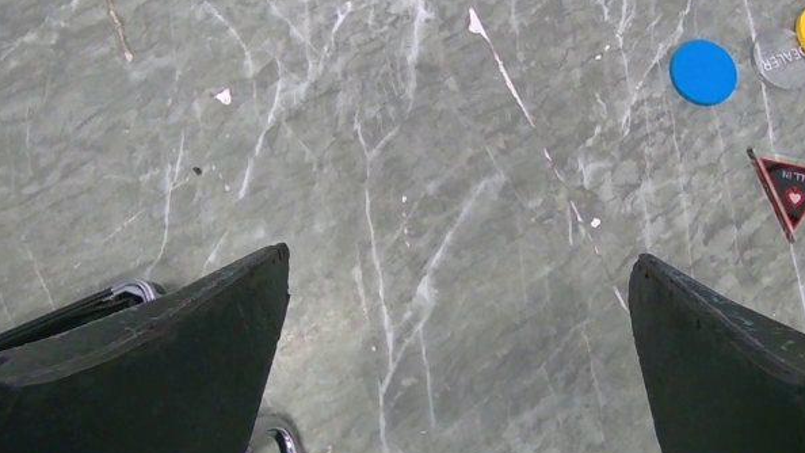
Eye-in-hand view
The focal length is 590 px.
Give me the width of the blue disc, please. 0.050 m
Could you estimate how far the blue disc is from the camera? 0.427 m
